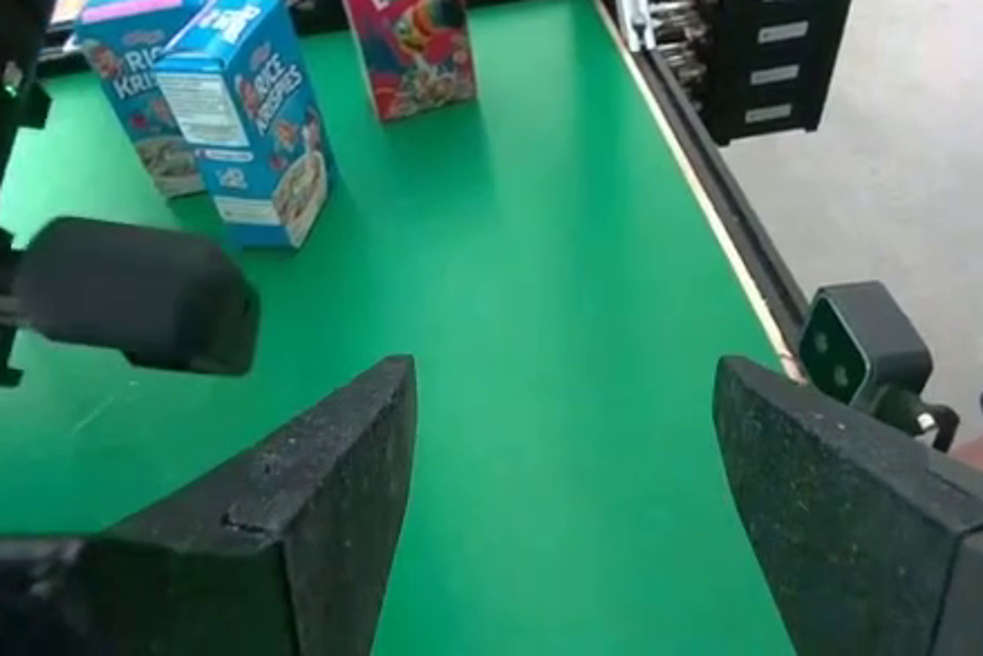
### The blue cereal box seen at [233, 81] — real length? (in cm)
12.9 cm

